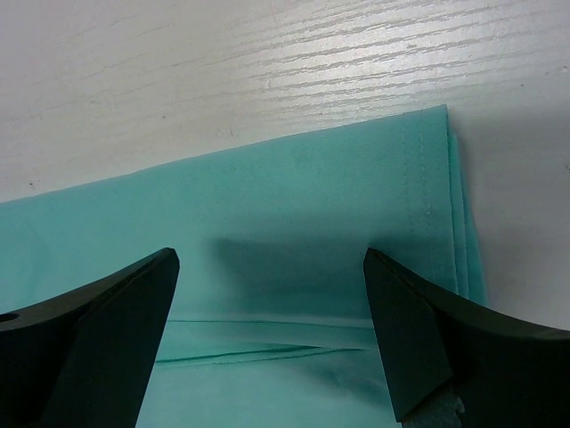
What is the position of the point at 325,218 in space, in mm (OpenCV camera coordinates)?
(17, -1, 152)

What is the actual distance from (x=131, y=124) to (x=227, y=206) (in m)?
0.067

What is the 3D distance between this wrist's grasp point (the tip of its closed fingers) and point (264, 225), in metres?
0.020

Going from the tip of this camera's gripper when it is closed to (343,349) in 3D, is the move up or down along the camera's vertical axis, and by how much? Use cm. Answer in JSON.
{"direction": "down", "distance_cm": 4.5}

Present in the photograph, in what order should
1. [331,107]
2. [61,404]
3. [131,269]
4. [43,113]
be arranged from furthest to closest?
[43,113] > [331,107] > [131,269] > [61,404]

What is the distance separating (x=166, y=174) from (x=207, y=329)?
86 mm

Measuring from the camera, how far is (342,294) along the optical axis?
15.8cm

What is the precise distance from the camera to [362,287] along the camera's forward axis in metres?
0.153

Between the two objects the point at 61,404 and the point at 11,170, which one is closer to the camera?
the point at 61,404

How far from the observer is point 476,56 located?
0.117 m

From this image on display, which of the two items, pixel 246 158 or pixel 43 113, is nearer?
pixel 246 158

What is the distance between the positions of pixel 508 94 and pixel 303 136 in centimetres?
7.5

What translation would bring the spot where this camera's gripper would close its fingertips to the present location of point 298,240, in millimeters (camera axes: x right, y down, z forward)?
(12, -7, 10)

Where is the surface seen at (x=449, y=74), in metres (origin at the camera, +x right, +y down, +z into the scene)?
(0.058, -0.051, 0.122)

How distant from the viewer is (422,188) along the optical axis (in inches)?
5.28

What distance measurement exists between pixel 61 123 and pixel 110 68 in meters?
0.050

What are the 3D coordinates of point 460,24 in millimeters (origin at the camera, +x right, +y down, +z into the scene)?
(59, -66, 117)

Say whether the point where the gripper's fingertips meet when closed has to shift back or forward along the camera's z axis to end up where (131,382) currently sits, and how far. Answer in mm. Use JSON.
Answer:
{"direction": "back", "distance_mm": 43}

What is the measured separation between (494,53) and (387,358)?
10.9 cm

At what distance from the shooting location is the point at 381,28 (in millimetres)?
125

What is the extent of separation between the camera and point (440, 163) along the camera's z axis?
129 millimetres

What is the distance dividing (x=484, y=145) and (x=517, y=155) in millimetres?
11

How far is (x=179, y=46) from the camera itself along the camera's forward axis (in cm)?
15.7

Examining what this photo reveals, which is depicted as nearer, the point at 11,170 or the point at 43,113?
the point at 43,113

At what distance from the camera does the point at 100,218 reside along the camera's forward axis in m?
0.203

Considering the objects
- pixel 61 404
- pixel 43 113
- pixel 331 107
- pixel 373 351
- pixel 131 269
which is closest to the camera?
pixel 61 404

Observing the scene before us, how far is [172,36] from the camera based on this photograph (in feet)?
0.513
